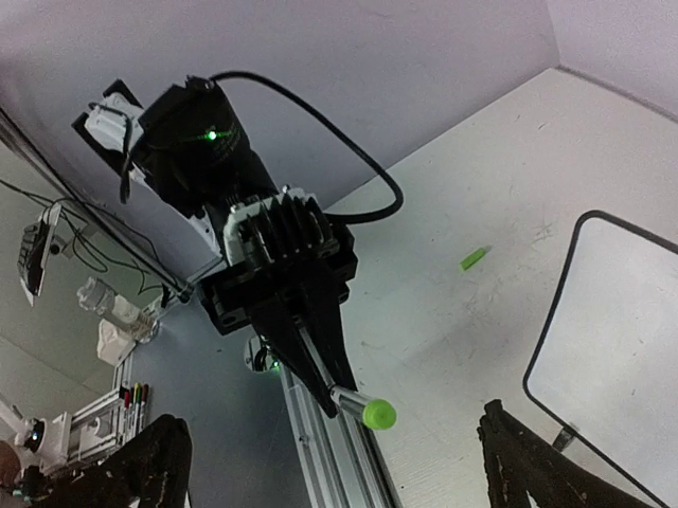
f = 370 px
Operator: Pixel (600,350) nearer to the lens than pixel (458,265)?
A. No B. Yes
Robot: B
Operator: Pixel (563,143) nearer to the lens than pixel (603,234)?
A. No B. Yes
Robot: A
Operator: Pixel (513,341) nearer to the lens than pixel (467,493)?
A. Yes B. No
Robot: B
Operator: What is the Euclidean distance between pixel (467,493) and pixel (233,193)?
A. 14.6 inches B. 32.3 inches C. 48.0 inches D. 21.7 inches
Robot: A
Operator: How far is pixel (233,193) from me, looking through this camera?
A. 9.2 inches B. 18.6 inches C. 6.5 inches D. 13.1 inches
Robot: A
